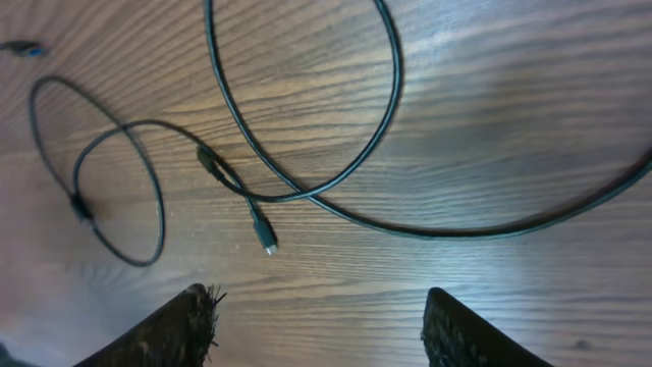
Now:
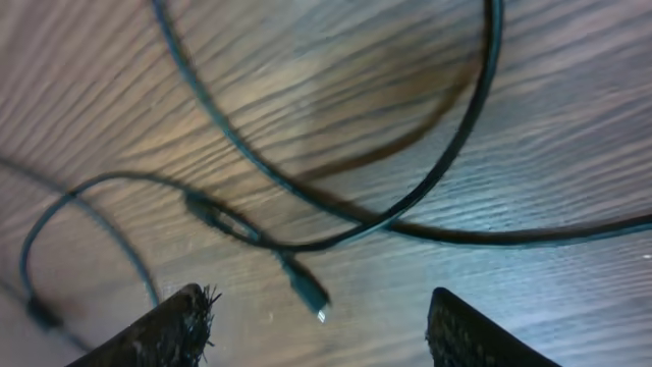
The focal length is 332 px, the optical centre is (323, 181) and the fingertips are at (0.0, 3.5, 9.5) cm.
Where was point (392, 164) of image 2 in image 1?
[331, 161]
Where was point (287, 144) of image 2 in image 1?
[270, 131]
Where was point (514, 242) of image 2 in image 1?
[395, 230]
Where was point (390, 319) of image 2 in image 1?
[315, 265]
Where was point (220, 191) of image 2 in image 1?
[222, 150]
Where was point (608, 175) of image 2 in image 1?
[453, 201]
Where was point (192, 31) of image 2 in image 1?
[226, 45]
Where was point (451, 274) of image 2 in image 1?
[355, 243]
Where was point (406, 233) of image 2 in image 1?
[332, 209]
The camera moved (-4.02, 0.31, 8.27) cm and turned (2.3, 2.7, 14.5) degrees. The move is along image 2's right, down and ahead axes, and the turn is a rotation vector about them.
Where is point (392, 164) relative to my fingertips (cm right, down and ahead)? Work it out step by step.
Match in image 1: (331, 161)
Lens distortion: small
With the camera's turn undone = (331, 161) rotated by (-2.3, -2.7, -14.5) degrees = (312, 175)
Shift in x = 312 − 392 = -80 px
Pixels from centre = 312 − 323 = -11 px
Depth = (focal length × move right − pixels from centre × move ahead) ÷ shift = (332 × (-4.02) − (-11) × 8.27) ÷ (-80) = (-1334.64 − (-90.97)) ÷ (-80) = -1243.67 ÷ (-80) = 15.5 cm
Right of the camera = (x − centre x) × depth ÷ focal length = (392 − 323) × 15.5 ÷ 332 = 3.2 cm
Down from the camera = (y − centre y) × depth ÷ focal length = (164 − 181) × 15.5 ÷ 332 = -0.8 cm
Offset = (right, down, depth) − fingertips = (3.2, -0.8, 15.5) − (0.0, 3.5, 9.5) = (3.2, -4.3, 6.0) cm
Between the fingers? no
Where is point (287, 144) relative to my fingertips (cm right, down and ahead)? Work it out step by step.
Match in image 1: (270, 131)
Lens distortion: small
With the camera's turn undone = (270, 131) rotated by (-2.3, -2.7, -14.5) degrees = (245, 161)
Shift in x = 245 − 287 = -42 px
Pixels from centre = 245 − 323 = -78 px
Depth = (focal length × move right − pixels from centre × move ahead) ÷ shift = (332 × (-4.02) − (-78) × 8.27) ÷ (-42) = (-1334.64 − (-645.06)) ÷ (-42) = -689.58 ÷ (-42) = 16.4 cm
Right of the camera = (x − centre x) × depth ÷ focal length = (287 − 323) × 16.4 ÷ 332 = -1.8 cm
Down from the camera = (y − centre y) × depth ÷ focal length = (144 − 181) × 16.4 ÷ 332 = -1.8 cm
Offset = (right, down, depth) − fingertips = (-1.8, -1.8, 16.4) − (0.0, 3.5, 9.5) = (-1.8, -5.3, 6.9) cm
Between the fingers? no
